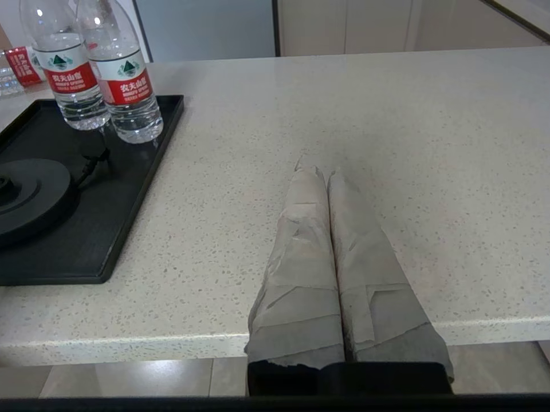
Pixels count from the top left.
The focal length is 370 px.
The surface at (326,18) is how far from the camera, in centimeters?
About 166.4cm.
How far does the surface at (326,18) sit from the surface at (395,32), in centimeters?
About 33.7cm.
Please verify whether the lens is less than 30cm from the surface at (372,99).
No.
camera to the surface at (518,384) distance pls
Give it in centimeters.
About 98.8cm.
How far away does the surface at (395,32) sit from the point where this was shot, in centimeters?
About 169.5cm.
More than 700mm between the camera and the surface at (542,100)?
No.
